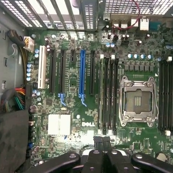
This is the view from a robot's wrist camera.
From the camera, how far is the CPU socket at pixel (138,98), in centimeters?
28.6 cm.
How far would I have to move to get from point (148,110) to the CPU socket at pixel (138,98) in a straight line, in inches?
1.2 in.
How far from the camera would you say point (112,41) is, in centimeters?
29.7 cm.
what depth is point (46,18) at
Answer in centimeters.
26.0 cm.
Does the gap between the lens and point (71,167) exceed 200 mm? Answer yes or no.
No.
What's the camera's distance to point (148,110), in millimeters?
284 mm.
